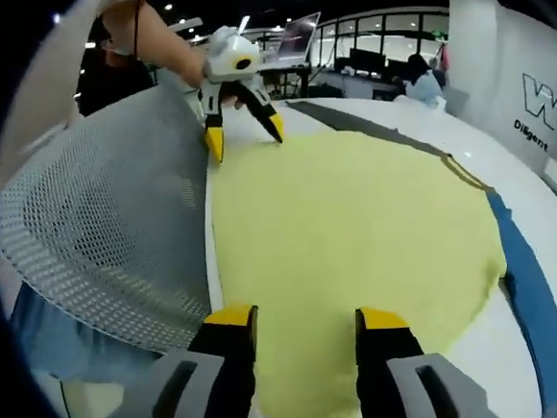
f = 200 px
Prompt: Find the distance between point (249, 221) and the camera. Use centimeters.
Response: 19.8 cm

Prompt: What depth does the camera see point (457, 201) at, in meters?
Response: 0.197 m

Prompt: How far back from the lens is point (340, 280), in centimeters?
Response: 14.3 cm

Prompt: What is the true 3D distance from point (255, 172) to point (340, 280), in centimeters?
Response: 17.7 cm

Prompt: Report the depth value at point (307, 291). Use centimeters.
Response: 13.9 cm

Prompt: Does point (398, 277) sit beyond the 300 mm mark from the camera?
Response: no

